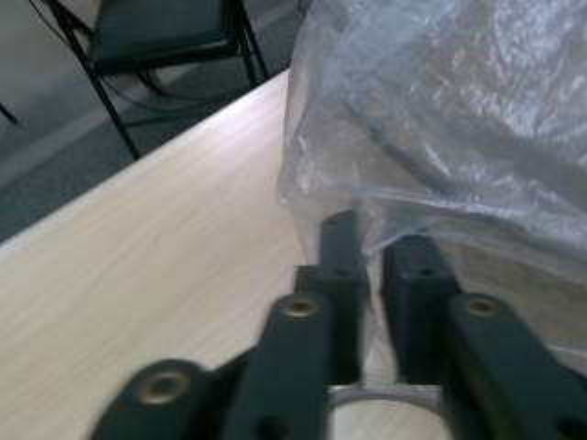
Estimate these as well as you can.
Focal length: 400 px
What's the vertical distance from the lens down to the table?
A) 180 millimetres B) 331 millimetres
B) 331 millimetres
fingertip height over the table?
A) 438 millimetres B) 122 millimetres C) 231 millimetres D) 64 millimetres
C) 231 millimetres
